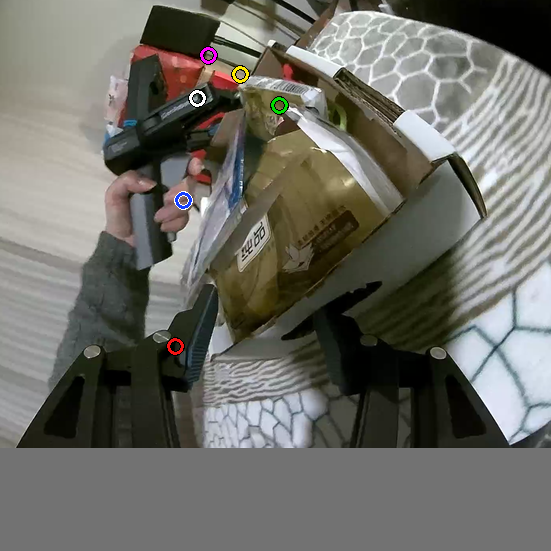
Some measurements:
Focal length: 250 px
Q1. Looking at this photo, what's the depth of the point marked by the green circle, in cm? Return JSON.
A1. {"result_cm": 13.7}

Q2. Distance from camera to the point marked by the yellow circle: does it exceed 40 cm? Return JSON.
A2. {"result": true}

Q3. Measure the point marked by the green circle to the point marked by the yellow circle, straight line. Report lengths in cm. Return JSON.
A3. {"result_cm": 75.3}

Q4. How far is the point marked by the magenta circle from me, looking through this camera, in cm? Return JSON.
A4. {"result_cm": 75.4}

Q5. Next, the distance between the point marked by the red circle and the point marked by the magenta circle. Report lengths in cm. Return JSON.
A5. {"result_cm": 100.0}

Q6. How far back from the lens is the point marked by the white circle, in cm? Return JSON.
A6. {"result_cm": 17.0}

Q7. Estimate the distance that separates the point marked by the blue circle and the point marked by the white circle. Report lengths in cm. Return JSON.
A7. {"result_cm": 10.0}

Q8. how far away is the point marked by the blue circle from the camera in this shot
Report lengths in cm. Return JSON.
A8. {"result_cm": 22.7}

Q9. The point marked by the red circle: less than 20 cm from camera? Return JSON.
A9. {"result": true}

